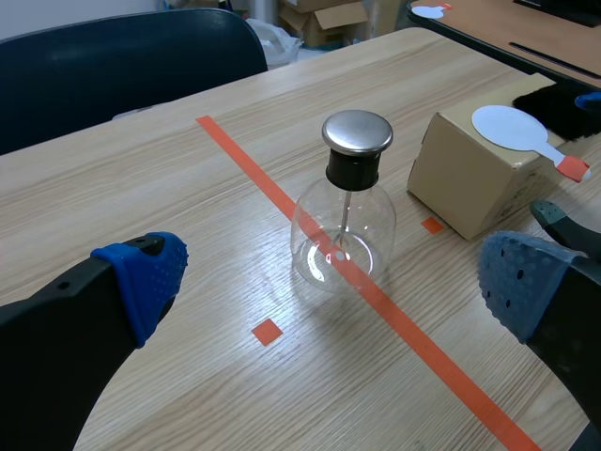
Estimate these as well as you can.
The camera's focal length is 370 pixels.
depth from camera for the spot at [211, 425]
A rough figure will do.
approximately 27 cm
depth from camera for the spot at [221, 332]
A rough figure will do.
approximately 32 cm
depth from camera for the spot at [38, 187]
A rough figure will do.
approximately 42 cm
